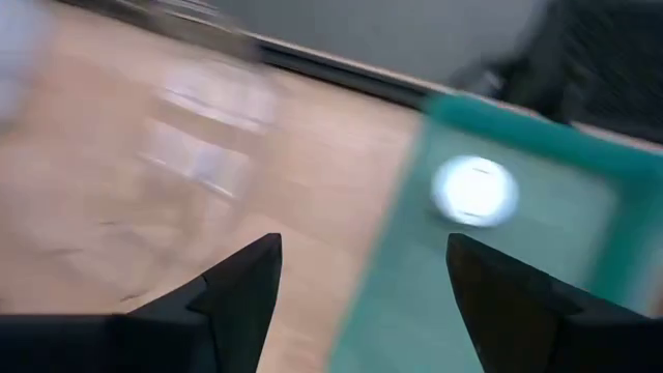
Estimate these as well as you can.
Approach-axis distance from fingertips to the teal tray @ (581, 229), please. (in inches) 6.6 in.
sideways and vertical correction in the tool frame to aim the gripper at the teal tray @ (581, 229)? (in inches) 8.2 in right; 3.2 in down.
